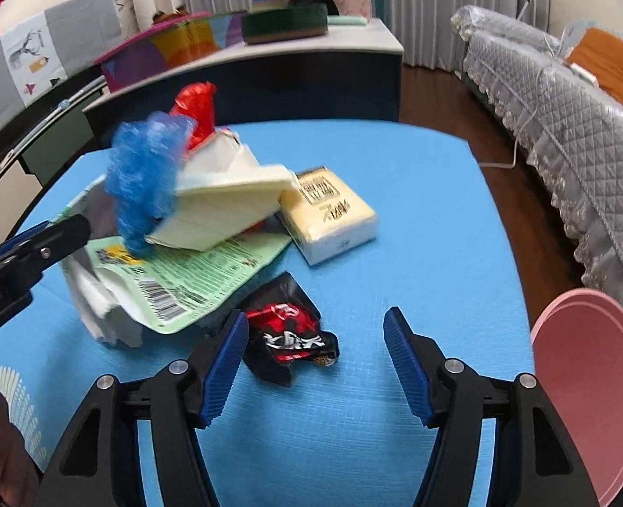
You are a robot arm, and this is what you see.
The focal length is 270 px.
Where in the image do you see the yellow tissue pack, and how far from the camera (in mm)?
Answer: (329, 215), 169 millimetres
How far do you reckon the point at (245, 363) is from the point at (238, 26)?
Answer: 555 millimetres
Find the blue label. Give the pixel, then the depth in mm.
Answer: Blue label not found
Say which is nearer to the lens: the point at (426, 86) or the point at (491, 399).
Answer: The point at (491, 399)
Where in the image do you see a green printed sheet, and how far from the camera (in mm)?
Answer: (192, 277), 144 millimetres
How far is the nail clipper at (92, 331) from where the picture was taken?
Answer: Not in frame
